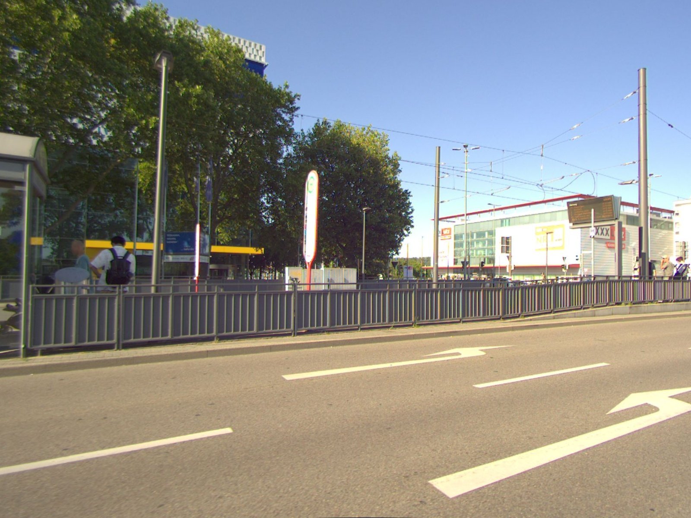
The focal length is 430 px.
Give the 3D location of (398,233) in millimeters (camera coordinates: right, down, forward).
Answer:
(5708, -2668, 45367)

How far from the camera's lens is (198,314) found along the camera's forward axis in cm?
724

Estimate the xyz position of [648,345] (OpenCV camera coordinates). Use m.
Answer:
(5.98, 1.65, 8.07)

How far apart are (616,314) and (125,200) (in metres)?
32.8

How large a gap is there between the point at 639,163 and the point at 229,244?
4744 centimetres

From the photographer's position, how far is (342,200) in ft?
133

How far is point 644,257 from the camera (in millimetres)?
15375

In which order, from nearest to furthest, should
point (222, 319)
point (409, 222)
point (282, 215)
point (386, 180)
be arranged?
point (222, 319), point (282, 215), point (386, 180), point (409, 222)

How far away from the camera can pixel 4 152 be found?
20.3 ft

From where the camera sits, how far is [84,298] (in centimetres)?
651

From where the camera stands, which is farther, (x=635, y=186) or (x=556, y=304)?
(x=635, y=186)

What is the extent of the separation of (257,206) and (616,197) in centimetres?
2820

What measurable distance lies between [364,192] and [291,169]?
8500mm

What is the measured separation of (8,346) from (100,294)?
1634 mm

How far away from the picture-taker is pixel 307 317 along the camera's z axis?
8.17 metres

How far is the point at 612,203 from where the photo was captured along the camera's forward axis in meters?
14.0

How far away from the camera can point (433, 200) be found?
83.4ft

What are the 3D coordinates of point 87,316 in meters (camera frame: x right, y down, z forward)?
(-3.80, 0.81, 6.51)

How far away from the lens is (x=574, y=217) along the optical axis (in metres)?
15.0

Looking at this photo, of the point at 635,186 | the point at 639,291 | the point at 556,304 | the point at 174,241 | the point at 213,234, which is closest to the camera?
the point at 556,304

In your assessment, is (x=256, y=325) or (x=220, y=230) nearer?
(x=256, y=325)

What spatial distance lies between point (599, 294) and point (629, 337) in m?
4.47

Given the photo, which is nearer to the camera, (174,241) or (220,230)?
(174,241)
